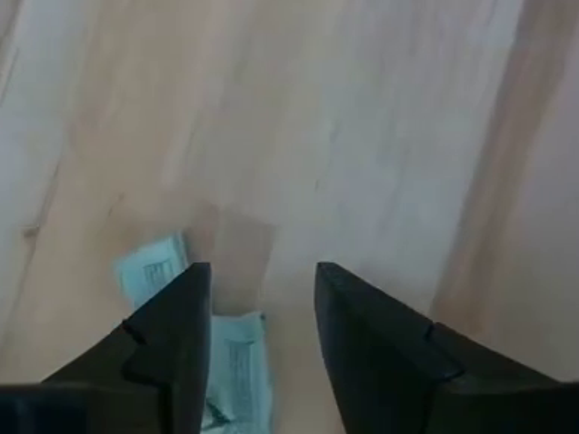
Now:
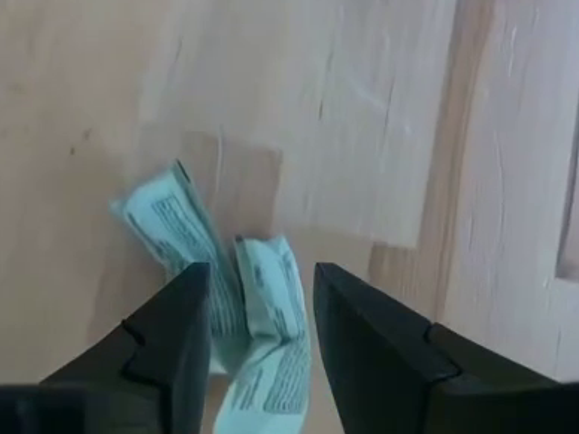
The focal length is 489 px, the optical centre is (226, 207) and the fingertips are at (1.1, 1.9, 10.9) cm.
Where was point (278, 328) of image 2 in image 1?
[215, 411]
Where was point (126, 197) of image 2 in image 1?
[128, 255]
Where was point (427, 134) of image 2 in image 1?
[447, 215]
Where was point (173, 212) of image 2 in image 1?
[165, 274]
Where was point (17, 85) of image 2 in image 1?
[83, 156]
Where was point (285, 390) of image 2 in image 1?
out of view
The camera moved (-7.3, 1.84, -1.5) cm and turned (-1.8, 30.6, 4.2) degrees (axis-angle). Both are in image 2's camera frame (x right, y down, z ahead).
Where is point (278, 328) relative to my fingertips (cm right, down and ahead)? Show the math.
In image 1: (215, 411)
Lens distortion: small
With the camera's turn undone = (215, 411) rotated by (1.8, -30.6, -4.2) degrees = (-57, 436)
Parallax in x = -57 - 278 = -335 px
Pixels from centre = -57 - 226 = -283 px
Depth = (focal length * move right - pixels from centre * move ahead) / parallax = (489 * (-7.3) - (-283) * (-1.5)) / (-335) = (-3569.7 - 424.5) / (-335) = -3994.2 / (-335) = 11.9 cm
Right of the camera = (x - centre x) * depth / focal length = (278 - 226) * 11.9 / 489 = 1.3 cm
Down from the camera = (y - centre y) * depth / focal length = (328 - 207) * 11.9 / 489 = 2.9 cm
From the fingertips = (right, down, depth) - fingertips = (1.3, 2.9, 11.9) - (1.1, 1.9, 10.9) = (0.2, 1.0, 1.0) cm
Is that point where the fingertips would close? maybe
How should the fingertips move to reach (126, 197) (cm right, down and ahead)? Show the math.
In image 1: (128, 255)
Lens distortion: small
With the camera's turn undone = (128, 255) rotated by (1.8, -30.6, -4.2) degrees = (-207, 273)
Parallax in x = -207 - 126 = -333 px
Pixels from centre = -207 - 226 = -433 px
Depth = (focal length * move right - pixels from centre * move ahead) / parallax = (489 * (-7.3) - (-433) * (-1.5)) / (-333) = (-3569.7 - 649.5) / (-333) = -4219.2 / (-333) = 12.7 cm
Right of the camera = (x - centre x) * depth / focal length = (126 - 226) * 12.7 / 489 = -2.6 cm
Down from the camera = (y - centre y) * depth / focal length = (197 - 207) * 12.7 / 489 = -0.3 cm
From the fingertips = (right, down, depth) - fingertips = (-2.6, -0.3, 12.7) - (1.1, 1.9, 10.9) = (-3.7, -2.2, 1.8) cm
Is that point where the fingertips would close? no
